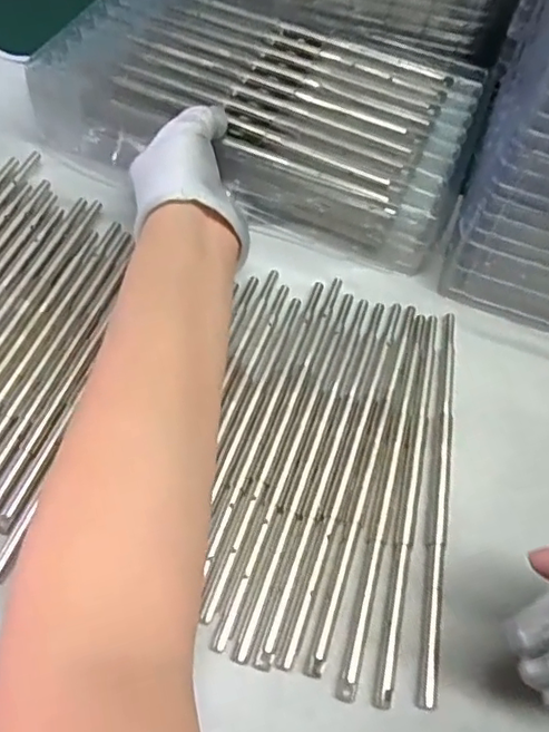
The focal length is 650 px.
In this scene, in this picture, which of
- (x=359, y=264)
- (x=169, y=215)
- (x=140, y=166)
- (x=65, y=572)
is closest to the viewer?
(x=65, y=572)

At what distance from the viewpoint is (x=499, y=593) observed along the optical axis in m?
0.32

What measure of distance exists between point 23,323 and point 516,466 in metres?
0.29

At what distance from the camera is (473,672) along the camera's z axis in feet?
0.98

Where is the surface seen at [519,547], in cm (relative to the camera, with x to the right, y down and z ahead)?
(12.5, 9.3, 33.8)

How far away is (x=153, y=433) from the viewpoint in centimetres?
27.2

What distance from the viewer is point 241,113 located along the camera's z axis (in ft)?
1.37

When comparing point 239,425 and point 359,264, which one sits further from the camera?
point 359,264

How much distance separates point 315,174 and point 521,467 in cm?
20.9

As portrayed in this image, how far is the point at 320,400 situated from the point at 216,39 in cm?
27.7

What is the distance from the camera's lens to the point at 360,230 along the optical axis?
0.41 meters

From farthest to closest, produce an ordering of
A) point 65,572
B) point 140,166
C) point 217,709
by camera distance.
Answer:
point 140,166, point 217,709, point 65,572

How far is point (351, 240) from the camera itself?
0.42m

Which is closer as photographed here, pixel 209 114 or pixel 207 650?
pixel 207 650

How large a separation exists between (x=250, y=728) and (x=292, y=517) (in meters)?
0.10

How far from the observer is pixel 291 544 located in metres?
0.33

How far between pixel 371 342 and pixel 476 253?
0.08 metres

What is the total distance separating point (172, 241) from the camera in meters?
0.32

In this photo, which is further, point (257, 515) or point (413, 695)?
point (257, 515)

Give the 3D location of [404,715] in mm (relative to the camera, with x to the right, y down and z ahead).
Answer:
(57, 154, 291)

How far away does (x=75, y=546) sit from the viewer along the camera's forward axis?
237mm

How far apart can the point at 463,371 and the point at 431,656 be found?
6.18 inches

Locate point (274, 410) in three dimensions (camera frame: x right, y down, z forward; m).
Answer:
(0.000, 0.025, 0.360)
